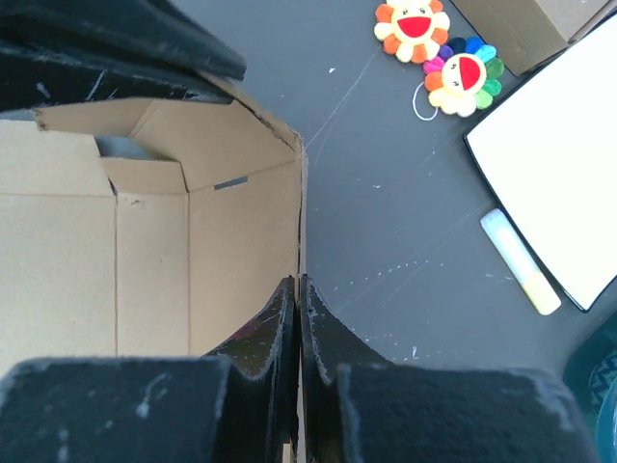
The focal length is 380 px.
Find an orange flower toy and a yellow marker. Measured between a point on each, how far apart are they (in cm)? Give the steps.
Orange flower toy: at (412, 28), depth ≈ 33.5 cm
Yellow marker: at (496, 224), depth ≈ 36.2 cm
Difference across the image ≈ 19.5 cm
Depth difference = 36.2 - 33.5 = 2.7 cm
Distance = √(difference across the image² + depth difference²) = √(19.5² + 2.7²) = 19.7 cm
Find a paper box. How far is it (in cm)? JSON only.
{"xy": [133, 258], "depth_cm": 30.9}
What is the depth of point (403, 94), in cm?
35.4
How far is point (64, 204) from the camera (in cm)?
29.6
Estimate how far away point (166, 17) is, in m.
0.103
